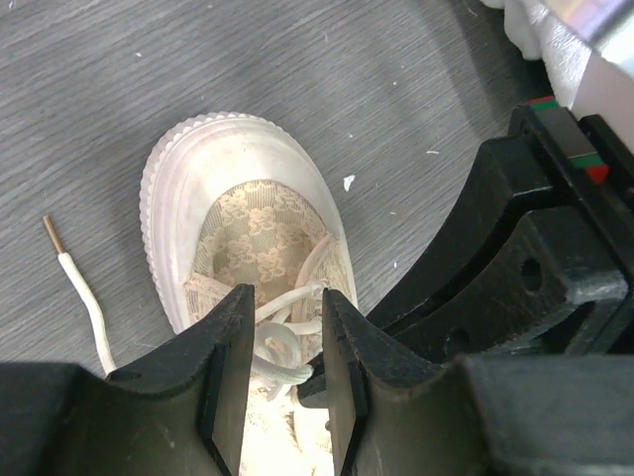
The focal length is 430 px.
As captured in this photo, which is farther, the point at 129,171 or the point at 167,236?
the point at 129,171

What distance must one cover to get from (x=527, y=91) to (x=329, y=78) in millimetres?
157

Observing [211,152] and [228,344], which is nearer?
[228,344]

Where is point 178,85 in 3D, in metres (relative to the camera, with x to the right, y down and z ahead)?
(-0.069, -0.076, 0.210)

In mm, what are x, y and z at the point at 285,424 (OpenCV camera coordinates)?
(-14, 84, 191)

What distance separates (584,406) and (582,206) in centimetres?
7.6

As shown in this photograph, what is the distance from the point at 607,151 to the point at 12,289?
23.0 cm

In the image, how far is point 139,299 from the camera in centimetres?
21.3

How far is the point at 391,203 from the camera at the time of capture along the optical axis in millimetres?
273

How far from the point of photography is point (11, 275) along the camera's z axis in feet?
0.616

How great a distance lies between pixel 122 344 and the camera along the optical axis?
8.34 inches

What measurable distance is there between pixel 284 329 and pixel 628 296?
0.132m

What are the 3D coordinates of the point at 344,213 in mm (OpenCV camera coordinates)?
(16, -15, 259)

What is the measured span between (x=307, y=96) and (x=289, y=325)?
0.419 feet

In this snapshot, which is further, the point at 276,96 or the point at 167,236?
the point at 276,96

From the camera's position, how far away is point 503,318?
4.15 inches

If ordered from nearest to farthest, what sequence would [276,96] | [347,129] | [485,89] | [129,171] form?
[129,171], [276,96], [347,129], [485,89]

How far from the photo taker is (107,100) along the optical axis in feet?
0.647

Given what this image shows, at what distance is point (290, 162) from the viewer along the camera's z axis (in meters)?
0.188

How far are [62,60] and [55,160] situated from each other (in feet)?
0.147

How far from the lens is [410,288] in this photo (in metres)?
0.143

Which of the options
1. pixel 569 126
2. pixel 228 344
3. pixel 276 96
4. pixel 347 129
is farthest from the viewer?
pixel 347 129

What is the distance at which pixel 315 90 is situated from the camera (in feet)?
0.795
